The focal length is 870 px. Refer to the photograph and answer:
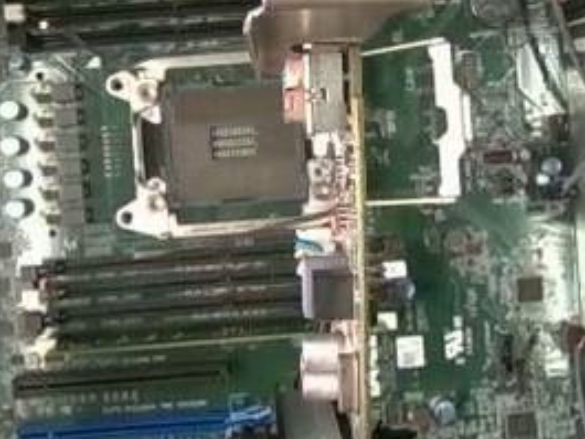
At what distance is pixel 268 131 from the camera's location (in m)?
0.364

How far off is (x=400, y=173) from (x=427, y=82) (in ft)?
0.131

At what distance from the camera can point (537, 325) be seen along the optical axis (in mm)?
376

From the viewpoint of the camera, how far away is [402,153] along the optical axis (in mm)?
370

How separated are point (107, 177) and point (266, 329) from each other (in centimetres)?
9.3

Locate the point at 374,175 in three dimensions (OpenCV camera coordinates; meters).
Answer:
(0.034, -0.019, 0.370)

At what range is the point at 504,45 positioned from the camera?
1.212ft

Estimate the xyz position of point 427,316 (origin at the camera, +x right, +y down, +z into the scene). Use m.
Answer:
(0.057, 0.041, 0.373)

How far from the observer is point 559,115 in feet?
1.216

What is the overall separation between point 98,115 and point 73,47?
3.0 centimetres

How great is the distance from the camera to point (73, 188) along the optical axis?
35.8 centimetres

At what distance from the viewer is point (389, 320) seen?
35.9 centimetres

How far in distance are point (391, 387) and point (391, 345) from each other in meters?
0.018

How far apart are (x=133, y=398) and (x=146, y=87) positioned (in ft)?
0.431

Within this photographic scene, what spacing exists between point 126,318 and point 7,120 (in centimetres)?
9.7

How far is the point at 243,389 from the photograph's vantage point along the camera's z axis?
37.1cm

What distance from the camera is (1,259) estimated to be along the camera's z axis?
364 millimetres

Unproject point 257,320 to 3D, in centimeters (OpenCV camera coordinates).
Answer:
(-1.5, 4.3, 36.8)
